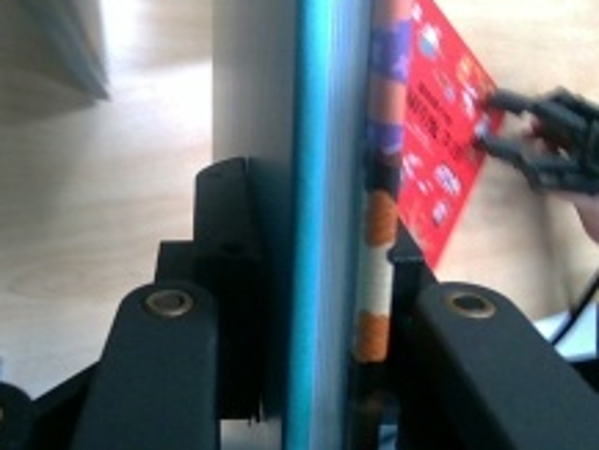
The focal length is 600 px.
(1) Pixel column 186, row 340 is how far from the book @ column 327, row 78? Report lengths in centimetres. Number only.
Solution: 3.3
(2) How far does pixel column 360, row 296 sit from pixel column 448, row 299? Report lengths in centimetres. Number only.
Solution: 1.6
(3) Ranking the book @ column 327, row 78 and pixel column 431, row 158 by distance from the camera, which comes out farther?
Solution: pixel column 431, row 158
